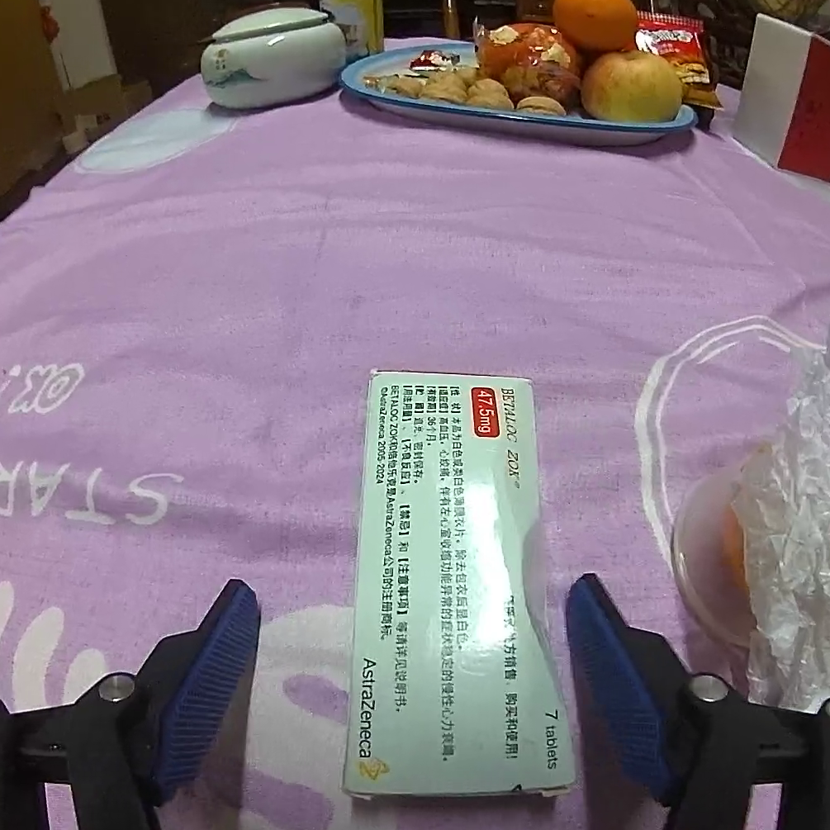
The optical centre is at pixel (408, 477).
### From the gripper camera's point of view, where exactly is the white lidded jar? Please answer with x, y, z in mm using the axes x right, y up, z forward.
(-118, 328, 320)

